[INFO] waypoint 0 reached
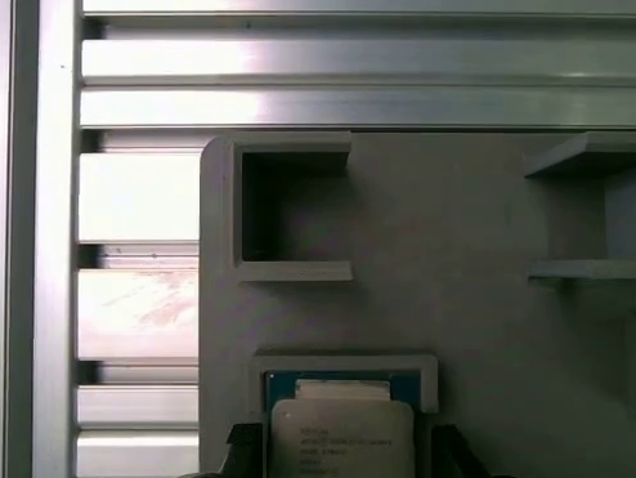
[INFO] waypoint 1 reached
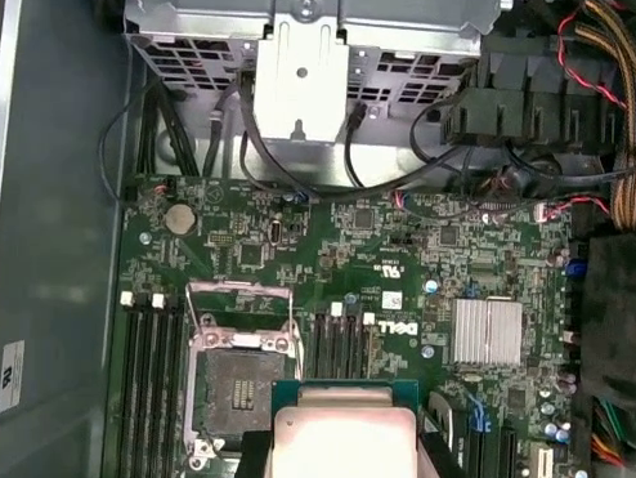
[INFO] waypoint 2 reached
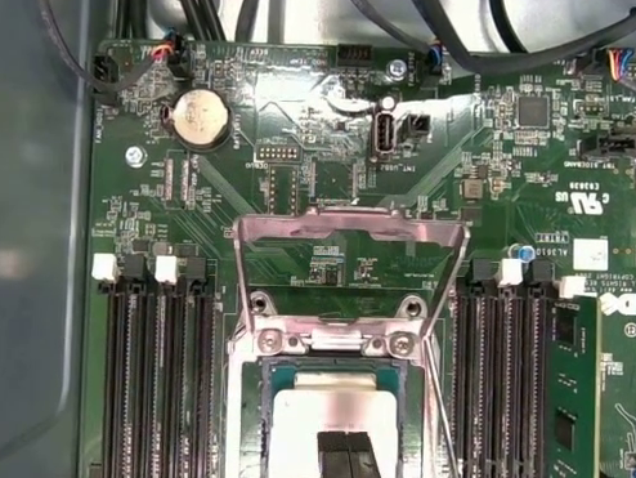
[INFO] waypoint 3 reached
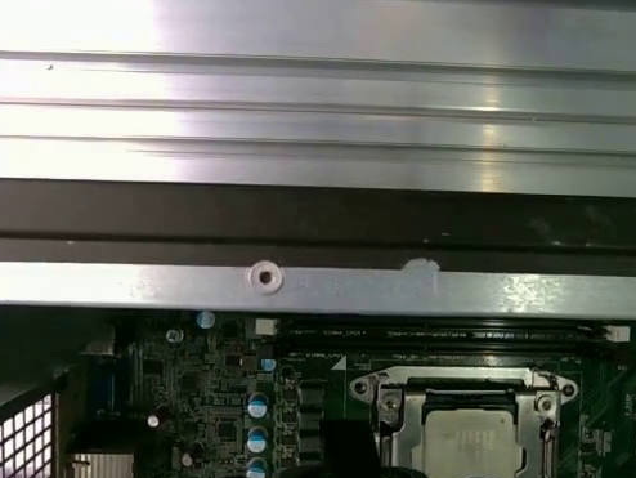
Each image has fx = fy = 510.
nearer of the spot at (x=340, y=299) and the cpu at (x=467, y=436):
the spot at (x=340, y=299)
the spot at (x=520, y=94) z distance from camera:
258 millimeters
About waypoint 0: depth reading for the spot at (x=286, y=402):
151 millimeters
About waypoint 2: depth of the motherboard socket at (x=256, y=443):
181 millimeters
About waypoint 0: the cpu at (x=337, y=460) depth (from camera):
149 millimeters
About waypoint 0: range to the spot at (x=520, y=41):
180 millimeters
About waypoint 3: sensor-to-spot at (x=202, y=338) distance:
222 millimeters
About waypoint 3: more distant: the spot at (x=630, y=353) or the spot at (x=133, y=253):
the spot at (x=630, y=353)
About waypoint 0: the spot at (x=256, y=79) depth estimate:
179 millimeters
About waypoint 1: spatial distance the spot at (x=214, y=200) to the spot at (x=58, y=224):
110 millimeters
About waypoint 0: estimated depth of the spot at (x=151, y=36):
181 millimeters
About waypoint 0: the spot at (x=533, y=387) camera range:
168 millimeters
